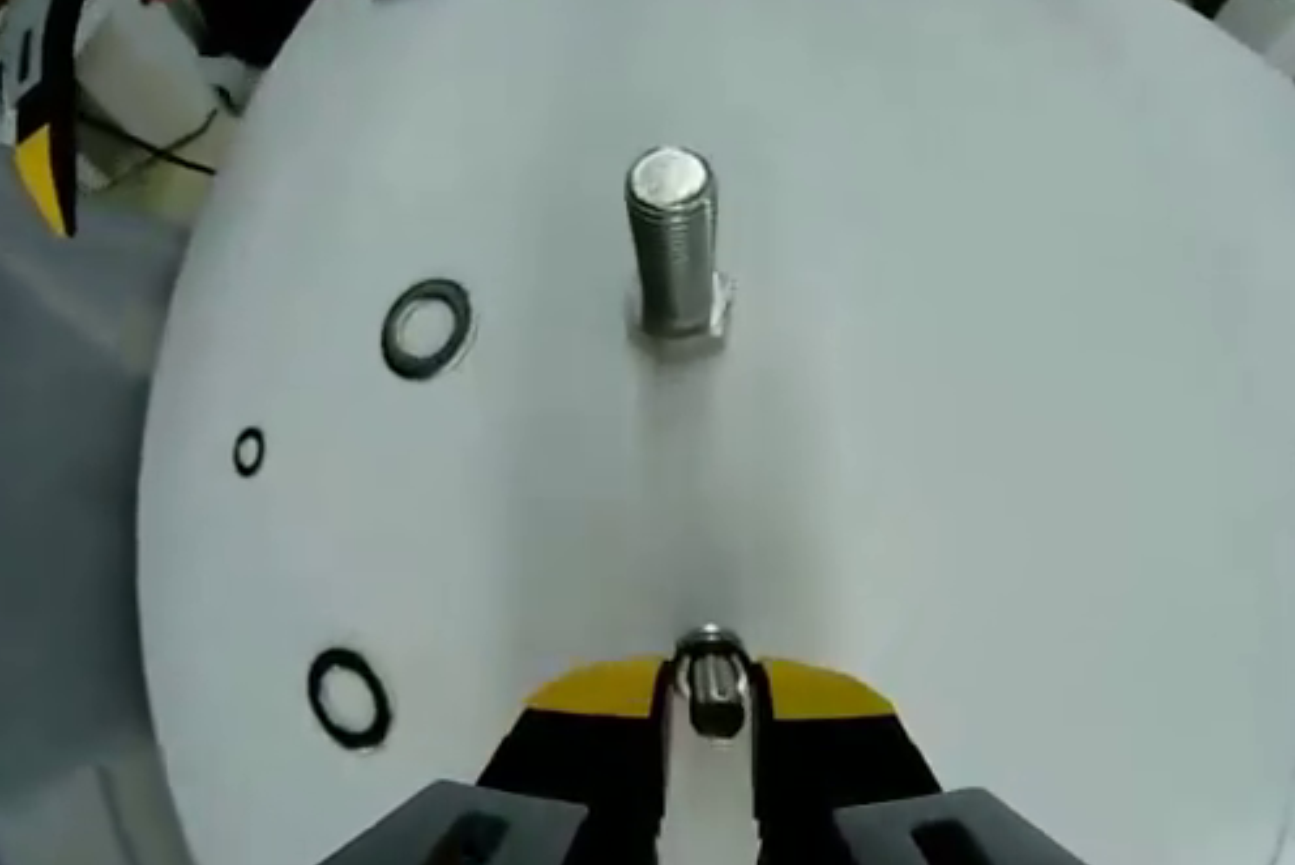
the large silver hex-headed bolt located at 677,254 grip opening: 18 millimeters
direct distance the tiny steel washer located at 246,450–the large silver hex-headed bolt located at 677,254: 171 millimeters
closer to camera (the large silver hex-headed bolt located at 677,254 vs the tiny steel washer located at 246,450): The large silver hex-headed bolt
